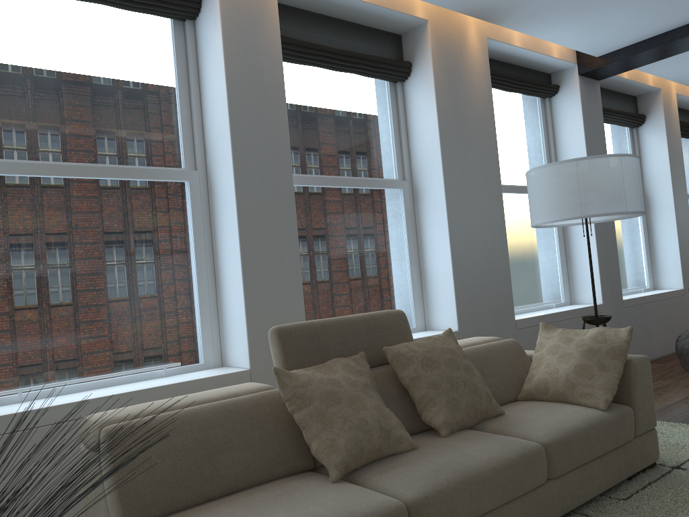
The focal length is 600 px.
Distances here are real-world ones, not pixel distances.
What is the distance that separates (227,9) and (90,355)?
205cm

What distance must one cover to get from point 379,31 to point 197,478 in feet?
11.8

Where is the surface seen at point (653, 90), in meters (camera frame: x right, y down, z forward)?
(3.59, -1.95, 6.95)

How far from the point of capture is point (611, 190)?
3.58 metres

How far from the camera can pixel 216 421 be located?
7.31ft

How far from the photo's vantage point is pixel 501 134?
554cm

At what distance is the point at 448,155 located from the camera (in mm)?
4477

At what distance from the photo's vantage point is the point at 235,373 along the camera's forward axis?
3231 millimetres

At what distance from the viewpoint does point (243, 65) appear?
343 cm

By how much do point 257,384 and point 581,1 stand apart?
3.68 metres

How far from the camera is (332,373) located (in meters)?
2.51

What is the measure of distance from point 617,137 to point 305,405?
6.03 meters

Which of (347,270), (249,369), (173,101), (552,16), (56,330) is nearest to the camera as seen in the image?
(56,330)

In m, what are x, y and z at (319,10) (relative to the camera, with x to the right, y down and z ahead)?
(-0.17, -1.72, 4.14)

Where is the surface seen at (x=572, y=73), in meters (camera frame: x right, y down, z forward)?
(2.23, -1.81, 5.82)

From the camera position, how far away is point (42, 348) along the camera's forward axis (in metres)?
2.96

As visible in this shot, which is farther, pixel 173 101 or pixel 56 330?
pixel 173 101

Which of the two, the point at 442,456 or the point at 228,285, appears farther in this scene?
the point at 228,285

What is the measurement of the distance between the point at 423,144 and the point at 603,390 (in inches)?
92.1

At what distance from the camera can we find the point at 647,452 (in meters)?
2.99

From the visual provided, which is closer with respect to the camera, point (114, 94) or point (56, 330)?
point (56, 330)

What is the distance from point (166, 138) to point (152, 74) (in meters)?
0.38

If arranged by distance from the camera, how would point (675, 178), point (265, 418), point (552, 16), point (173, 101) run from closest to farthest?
1. point (265, 418)
2. point (173, 101)
3. point (552, 16)
4. point (675, 178)
